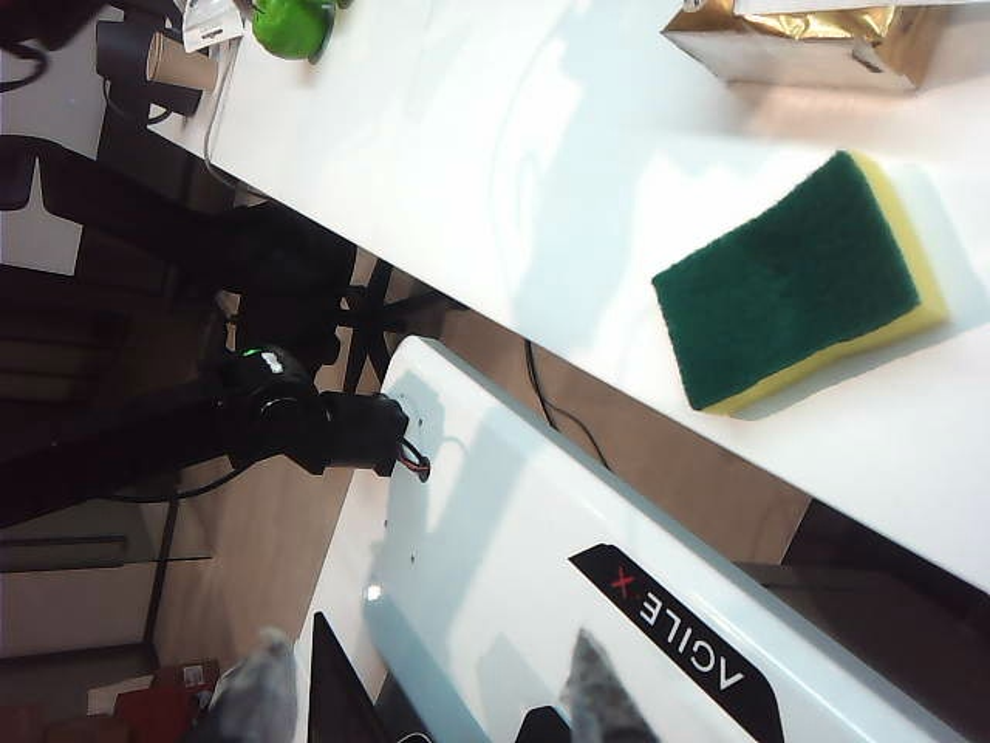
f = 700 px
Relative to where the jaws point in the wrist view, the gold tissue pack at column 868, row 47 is five centimetres up.
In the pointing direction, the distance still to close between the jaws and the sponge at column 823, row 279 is nineteen centimetres.
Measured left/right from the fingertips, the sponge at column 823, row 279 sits thirteen centimetres to the right.
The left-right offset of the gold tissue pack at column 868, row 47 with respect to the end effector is thirteen centimetres to the right.
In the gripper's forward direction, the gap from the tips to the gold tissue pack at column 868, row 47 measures twenty-one centimetres.
